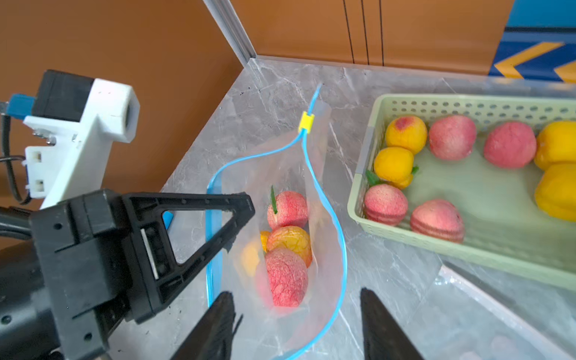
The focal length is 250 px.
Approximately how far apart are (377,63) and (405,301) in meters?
0.47

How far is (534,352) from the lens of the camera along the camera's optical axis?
0.935ft

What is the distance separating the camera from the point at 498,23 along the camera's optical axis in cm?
38.2

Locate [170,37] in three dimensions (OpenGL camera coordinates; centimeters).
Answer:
(-27.4, 31.3, -57.7)

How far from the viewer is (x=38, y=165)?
0.16m

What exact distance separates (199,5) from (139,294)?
0.68m

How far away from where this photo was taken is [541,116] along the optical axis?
1.069 feet

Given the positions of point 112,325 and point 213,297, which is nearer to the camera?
point 112,325

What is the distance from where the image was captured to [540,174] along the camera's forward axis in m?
0.34

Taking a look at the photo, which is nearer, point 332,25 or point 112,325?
point 112,325

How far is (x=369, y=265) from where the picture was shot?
385 mm

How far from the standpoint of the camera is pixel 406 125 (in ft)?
1.28

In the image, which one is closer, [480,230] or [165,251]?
[165,251]

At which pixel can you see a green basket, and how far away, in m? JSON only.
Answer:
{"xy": [488, 100], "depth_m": 0.339}

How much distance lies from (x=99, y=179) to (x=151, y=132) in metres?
0.49

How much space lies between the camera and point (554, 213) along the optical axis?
0.31 meters

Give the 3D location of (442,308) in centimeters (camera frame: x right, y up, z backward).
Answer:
(20.2, -15.6, -33.1)

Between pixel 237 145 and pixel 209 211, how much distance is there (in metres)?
0.43

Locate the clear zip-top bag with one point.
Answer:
[290,171]
